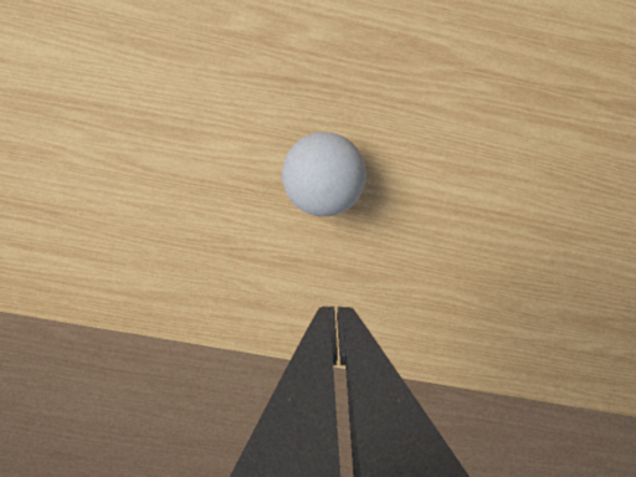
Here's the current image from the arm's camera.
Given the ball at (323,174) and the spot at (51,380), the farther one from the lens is the spot at (51,380).
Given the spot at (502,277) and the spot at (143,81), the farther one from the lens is the spot at (502,277).
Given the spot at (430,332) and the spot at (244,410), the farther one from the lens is the spot at (244,410).
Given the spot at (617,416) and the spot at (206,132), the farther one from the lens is the spot at (617,416).
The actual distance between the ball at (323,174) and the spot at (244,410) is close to 67.6 inches.
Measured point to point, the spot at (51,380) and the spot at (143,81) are 72.5 inches apart.
